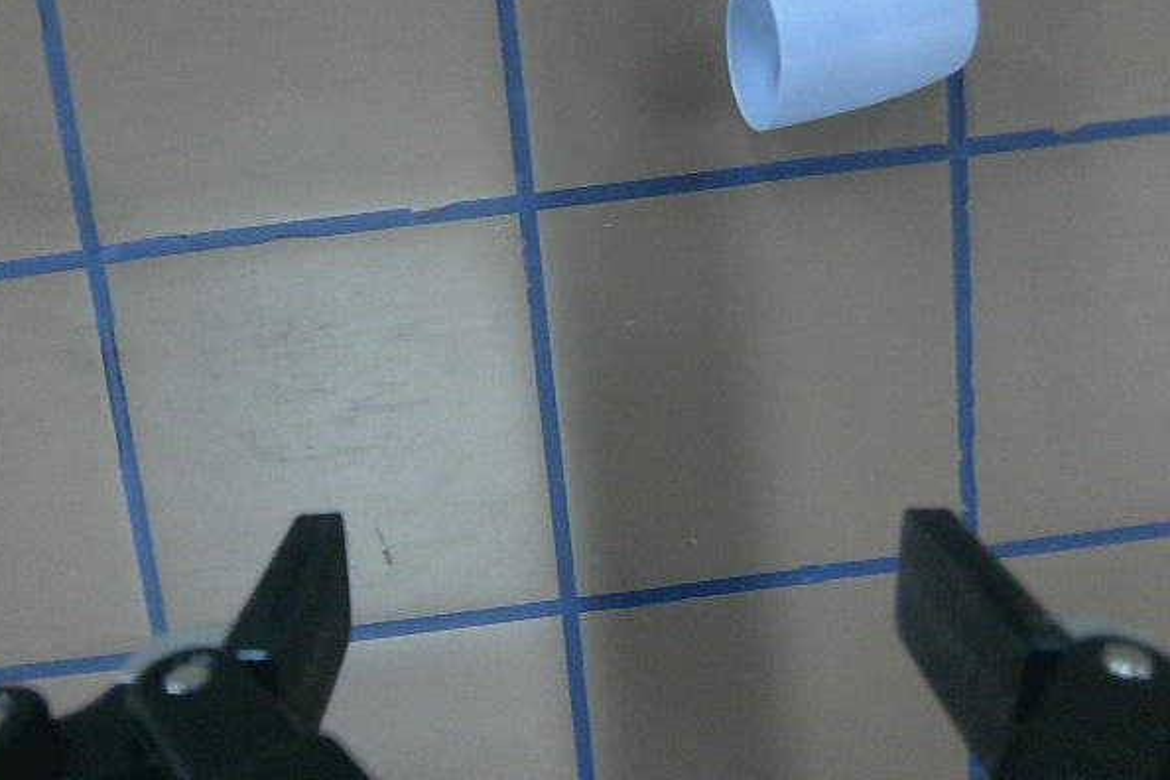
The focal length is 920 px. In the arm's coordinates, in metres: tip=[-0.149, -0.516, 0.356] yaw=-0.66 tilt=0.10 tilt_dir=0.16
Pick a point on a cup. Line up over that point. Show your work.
Cup: at (830, 40)
Going straight down, the gripper lands at: (548, 287)
Offset right in the image ≈ 0.130 m
Offset up in the image ≈ 0.123 m
Image right, in the arm's axes = (cos(yaw), sin(yaw)) = (cos(-0.66), sin(-0.66)) = (0.790, -0.613)
Image up, in the arm's axes = (-sin(yaw), cos(yaw)) = (0.613, 0.790)
Move = offset right × image right + offset up × image up = 0.130 × (0.790, -0.613) + 0.123 × (0.613, 0.790) = (0.178, 0.017) m
Target = tip + move = (-0.149, -0.516) + (0.178, 0.017) = (0.029, -0.499) m
Length of the move = √(0.178² + 0.017²) = 0.179 m
Lined up before moving (within 0.02 m)? 0.179 ≥ 0.02, so no
